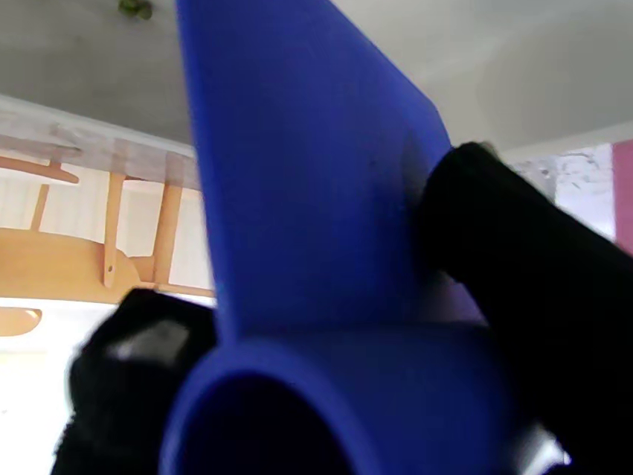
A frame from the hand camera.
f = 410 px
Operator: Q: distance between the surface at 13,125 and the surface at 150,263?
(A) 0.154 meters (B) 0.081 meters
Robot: A
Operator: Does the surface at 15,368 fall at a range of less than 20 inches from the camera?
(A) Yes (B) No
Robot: A
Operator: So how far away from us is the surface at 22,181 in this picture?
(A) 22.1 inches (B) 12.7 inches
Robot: B
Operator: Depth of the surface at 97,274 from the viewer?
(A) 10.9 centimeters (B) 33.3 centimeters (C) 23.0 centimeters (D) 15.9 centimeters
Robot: B
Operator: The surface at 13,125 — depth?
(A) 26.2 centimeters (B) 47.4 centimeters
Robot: A
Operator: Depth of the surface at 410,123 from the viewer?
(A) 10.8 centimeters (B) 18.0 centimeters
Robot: A
